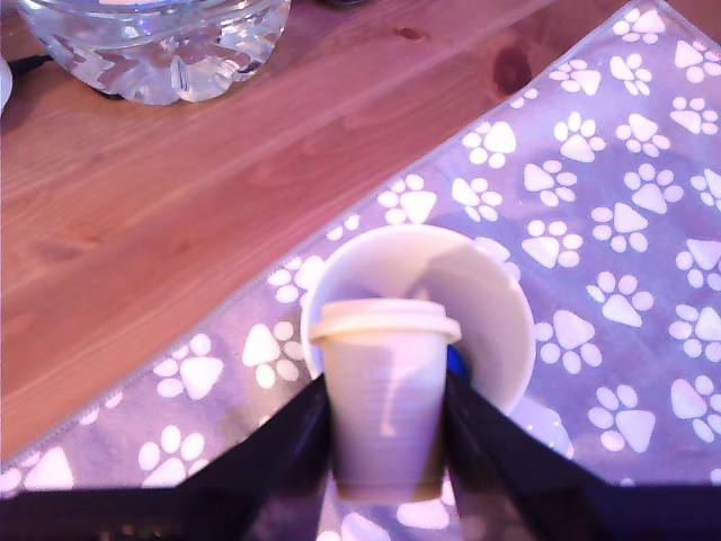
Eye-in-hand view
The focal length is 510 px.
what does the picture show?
it shows dark gripper jaws holding a little white takeaway-style cup above a round white cup, with a paw-print cloth and a wooden table underneath.
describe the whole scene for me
a wooden table is partly covered by a purple-grey cloth with white paw prints, and a white cup with something blue inside sits on it. in front of that, a dark gripper holds a small white cup with a lid. part of a clear glass or plastic container is visible at the top left.
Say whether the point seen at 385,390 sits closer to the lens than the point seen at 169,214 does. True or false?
true
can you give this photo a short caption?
a gripper holds a small white lidded cup over a white mug on a paw-print cloth.
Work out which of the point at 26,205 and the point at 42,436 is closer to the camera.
point at 42,436
